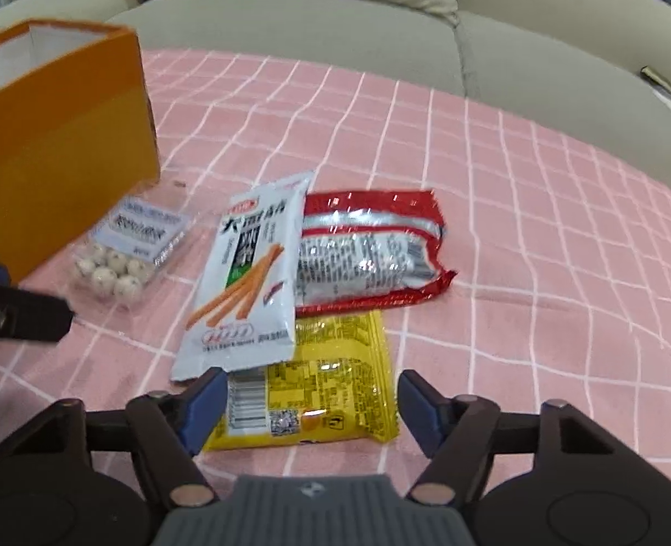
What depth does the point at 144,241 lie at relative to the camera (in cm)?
21.0

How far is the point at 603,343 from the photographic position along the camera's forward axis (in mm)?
207

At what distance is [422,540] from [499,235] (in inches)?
9.91

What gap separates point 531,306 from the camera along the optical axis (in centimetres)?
22.3

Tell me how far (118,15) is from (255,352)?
83.9cm

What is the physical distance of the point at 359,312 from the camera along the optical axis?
0.702 ft

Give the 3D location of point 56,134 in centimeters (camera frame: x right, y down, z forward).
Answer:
(-15.3, -7.8, 17.8)

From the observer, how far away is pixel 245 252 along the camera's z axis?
20.5cm

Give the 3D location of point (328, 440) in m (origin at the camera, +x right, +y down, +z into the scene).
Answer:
(-0.002, 0.071, 0.164)

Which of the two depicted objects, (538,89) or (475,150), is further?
(538,89)

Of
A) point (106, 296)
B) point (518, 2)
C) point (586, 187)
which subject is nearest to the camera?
point (106, 296)

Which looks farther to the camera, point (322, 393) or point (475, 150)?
point (475, 150)

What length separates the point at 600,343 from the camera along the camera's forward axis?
8.15 inches

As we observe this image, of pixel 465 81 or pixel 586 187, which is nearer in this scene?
pixel 586 187

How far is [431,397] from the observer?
104 millimetres

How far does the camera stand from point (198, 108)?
341 mm

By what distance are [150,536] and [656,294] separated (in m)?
0.348

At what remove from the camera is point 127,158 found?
0.233m

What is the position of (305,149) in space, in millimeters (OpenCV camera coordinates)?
(-23, -96, 306)

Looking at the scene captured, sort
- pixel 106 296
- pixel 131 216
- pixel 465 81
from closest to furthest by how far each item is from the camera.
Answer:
pixel 106 296
pixel 131 216
pixel 465 81

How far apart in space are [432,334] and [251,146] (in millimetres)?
200

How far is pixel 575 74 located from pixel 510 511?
2.560 ft

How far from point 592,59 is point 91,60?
987mm
